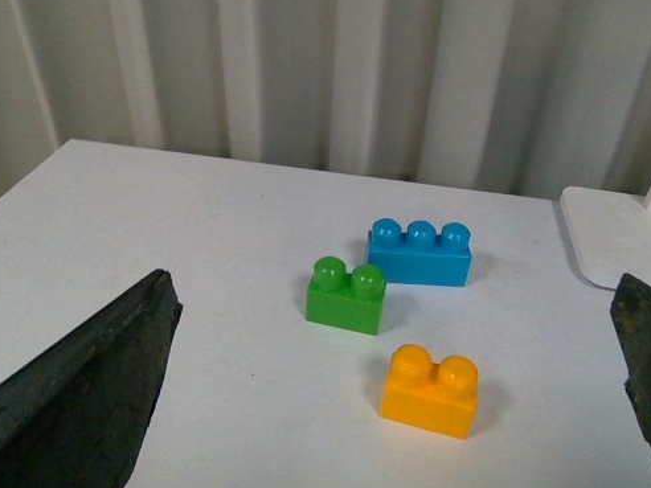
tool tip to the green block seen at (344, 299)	13.4 inches.
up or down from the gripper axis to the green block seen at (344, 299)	Down.
